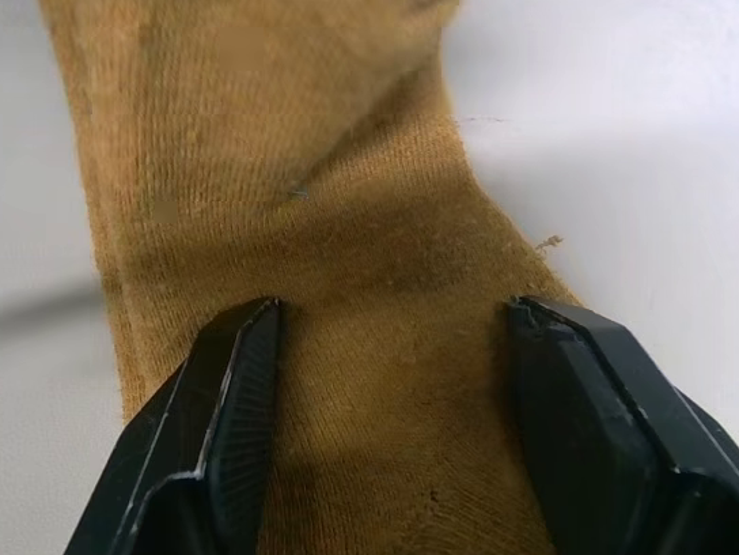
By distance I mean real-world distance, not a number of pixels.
Based on this photo, what's the distance between the spot at pixel (314, 433) and the spot at pixel (245, 148)?
Answer:
2.0 in
Need depth of the spot at pixel (601, 227) from the camera.
Answer:
4.8 in
how far away is the spot at pixel (139, 10) from the camera in this shot
Answer:
3.2 in
distance the spot at pixel (139, 10) and the spot at pixel (537, 441)
Answer:
3.6 in
Of the spot at pixel (314, 433) and the spot at pixel (235, 410), which has the smaller depth?
Answer:
The spot at pixel (235, 410)
Judging from the image, how far is the spot at pixel (235, 410) from the spot at pixel (137, 23)?
Answer:
2.5 in
So how far away from us is the spot at pixel (137, 23) in this picture?
Answer:
3.2 in
Distance of the spot at pixel (537, 441) from the lens?
Answer:
3.2 in
